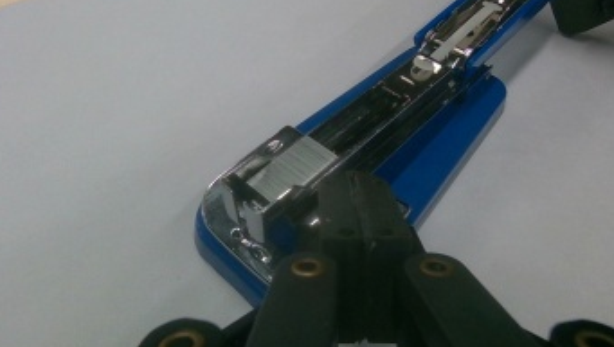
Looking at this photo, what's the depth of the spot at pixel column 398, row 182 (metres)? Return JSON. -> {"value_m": 0.130}
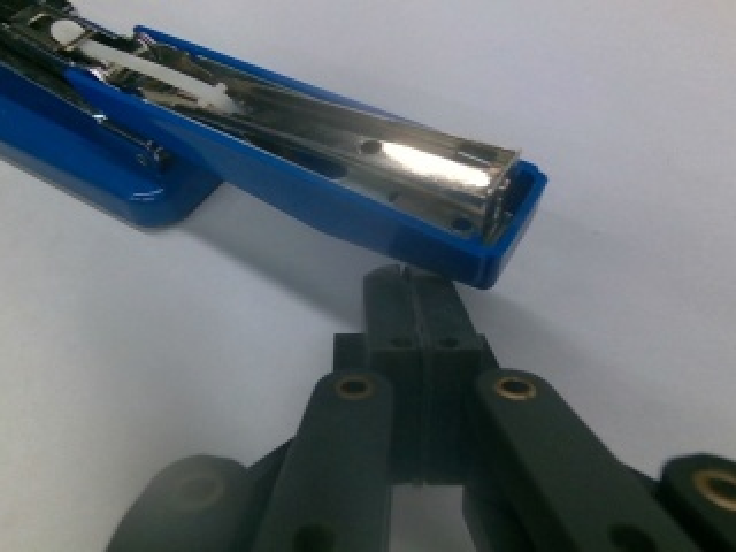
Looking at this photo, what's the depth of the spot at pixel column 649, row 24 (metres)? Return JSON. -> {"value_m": 0.185}
